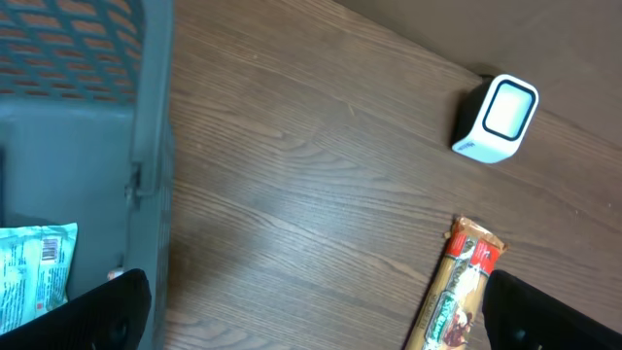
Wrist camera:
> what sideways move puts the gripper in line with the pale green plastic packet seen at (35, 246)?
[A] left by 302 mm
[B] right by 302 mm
A
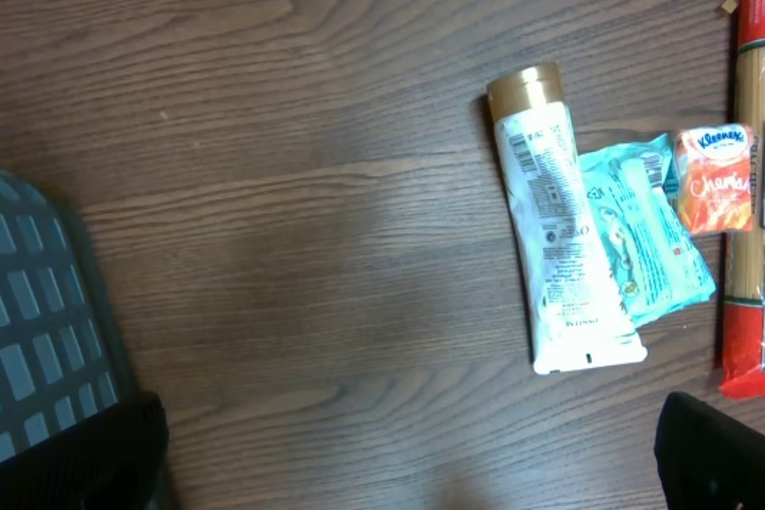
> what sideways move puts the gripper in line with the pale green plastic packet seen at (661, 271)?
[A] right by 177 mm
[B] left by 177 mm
A
